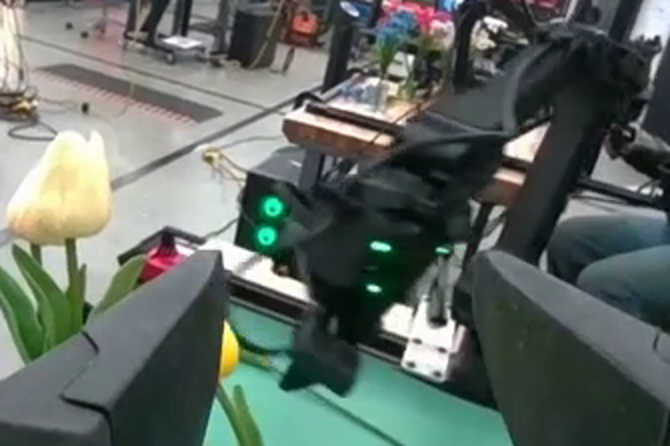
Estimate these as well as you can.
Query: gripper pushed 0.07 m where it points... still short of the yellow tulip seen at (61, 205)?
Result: Yes
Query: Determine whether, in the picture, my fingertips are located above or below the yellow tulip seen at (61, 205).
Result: In the picture, the fingertips are below the yellow tulip seen at (61, 205).
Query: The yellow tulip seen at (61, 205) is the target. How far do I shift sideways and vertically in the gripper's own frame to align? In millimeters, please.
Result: It's 112 mm left and 52 mm down in the gripper's frame.
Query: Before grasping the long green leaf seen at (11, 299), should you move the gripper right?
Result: No
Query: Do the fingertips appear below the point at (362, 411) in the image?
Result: No.
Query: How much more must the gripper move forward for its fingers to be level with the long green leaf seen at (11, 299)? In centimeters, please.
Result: The long green leaf seen at (11, 299): 17.2 cm.
